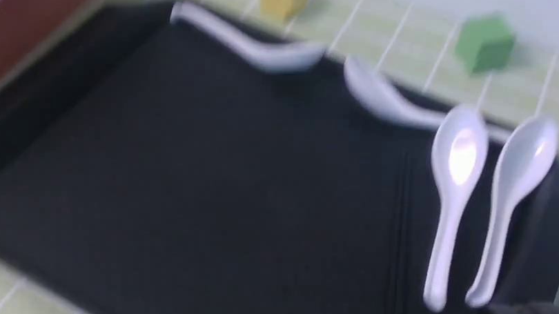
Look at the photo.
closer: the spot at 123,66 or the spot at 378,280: spot at 378,280
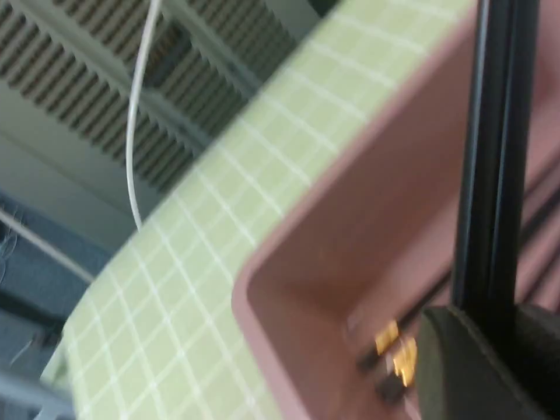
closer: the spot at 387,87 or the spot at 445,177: spot at 445,177
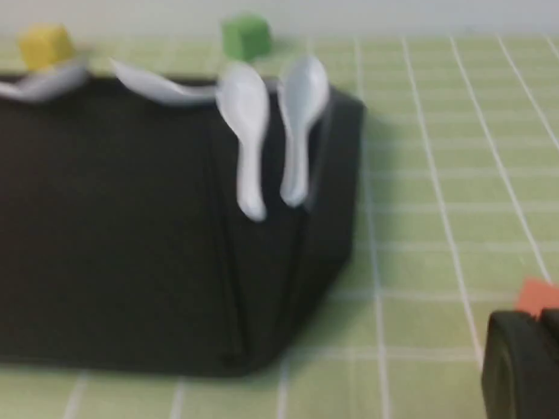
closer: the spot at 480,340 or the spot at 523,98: spot at 480,340
